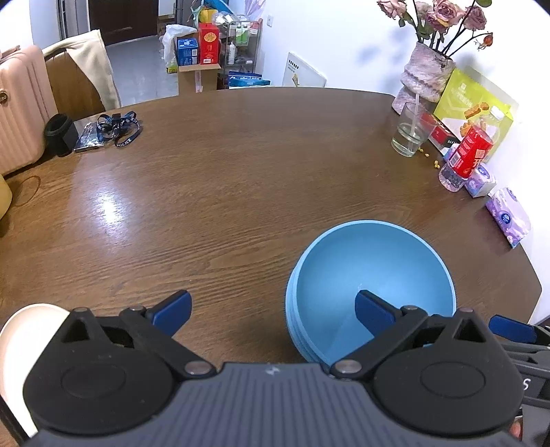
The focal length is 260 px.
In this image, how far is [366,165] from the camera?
0.48 m

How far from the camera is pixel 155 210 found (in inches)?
13.46

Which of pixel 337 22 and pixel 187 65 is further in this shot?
pixel 187 65

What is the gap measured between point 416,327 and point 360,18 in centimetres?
117.7

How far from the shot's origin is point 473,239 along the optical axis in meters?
0.42

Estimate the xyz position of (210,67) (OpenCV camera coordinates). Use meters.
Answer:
(-0.461, -1.154, 1.534)

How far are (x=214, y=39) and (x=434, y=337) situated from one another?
77.18 inches

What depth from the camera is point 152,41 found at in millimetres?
2968

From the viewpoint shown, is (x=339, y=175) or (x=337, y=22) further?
(x=337, y=22)

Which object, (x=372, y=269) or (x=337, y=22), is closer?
(x=372, y=269)

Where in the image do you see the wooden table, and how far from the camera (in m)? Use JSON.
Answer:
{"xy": [223, 179], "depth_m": 0.393}

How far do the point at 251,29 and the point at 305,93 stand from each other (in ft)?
4.94

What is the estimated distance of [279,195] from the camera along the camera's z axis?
393mm

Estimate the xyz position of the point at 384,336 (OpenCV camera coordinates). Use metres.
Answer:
(0.036, 0.036, 0.074)

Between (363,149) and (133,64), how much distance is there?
132.16 inches

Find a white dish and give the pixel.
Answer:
(23, 330)

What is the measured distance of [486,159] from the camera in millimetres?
490

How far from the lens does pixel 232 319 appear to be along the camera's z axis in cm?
27.7

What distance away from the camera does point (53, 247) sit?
27.5 centimetres
